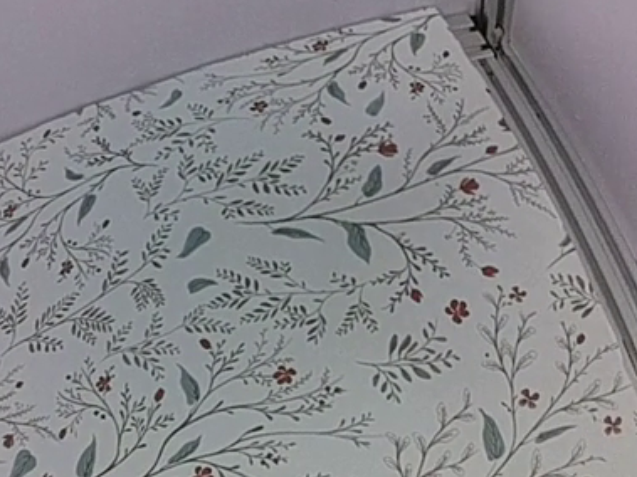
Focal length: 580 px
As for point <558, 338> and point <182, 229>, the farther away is point <182, 229>.
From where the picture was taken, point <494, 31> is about 22 inches away.
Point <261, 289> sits 17 inches from the camera.
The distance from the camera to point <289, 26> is 21 inches.
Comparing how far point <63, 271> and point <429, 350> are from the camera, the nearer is point <429, 350>.
